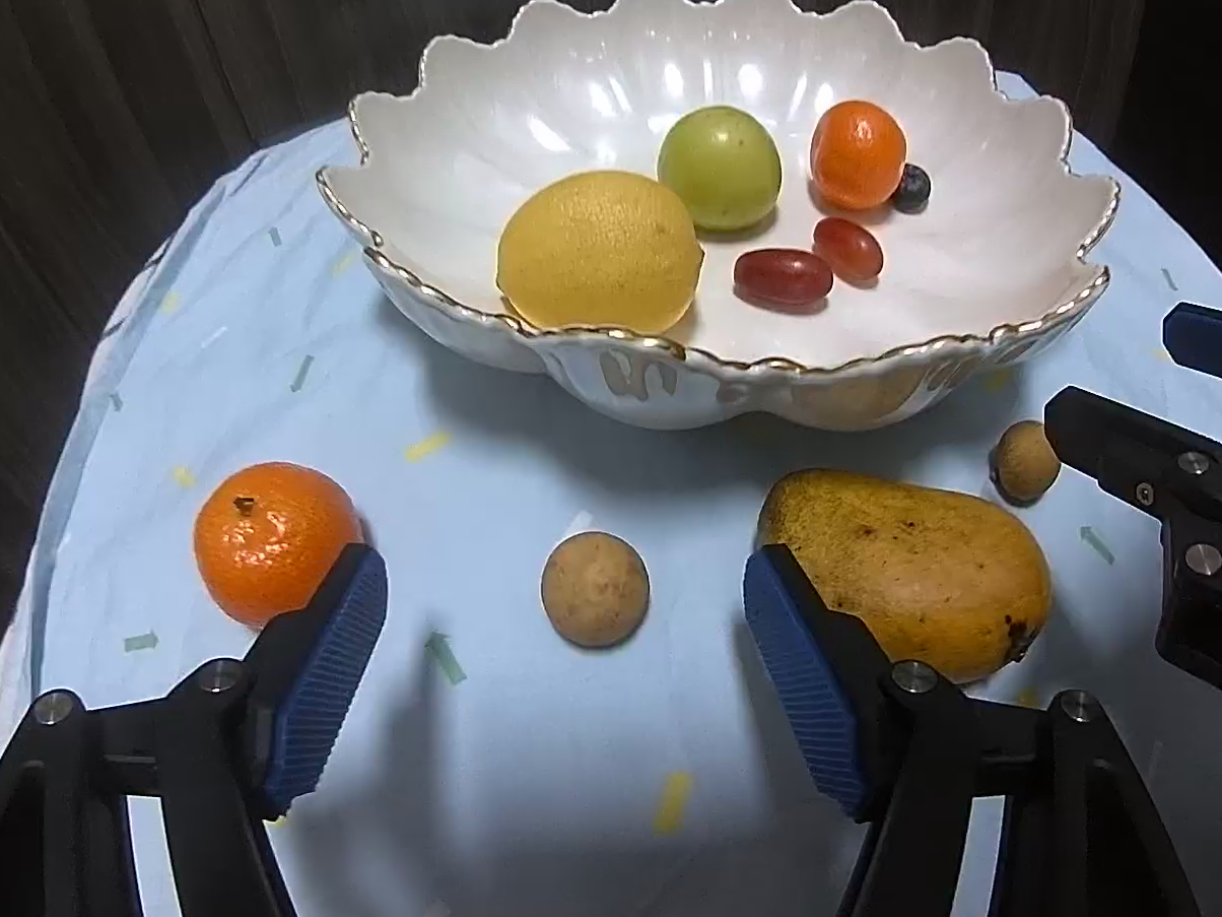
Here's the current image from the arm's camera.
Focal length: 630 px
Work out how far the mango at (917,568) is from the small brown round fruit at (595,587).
71 millimetres

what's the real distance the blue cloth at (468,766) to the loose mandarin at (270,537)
72 millimetres

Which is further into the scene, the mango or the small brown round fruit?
The small brown round fruit

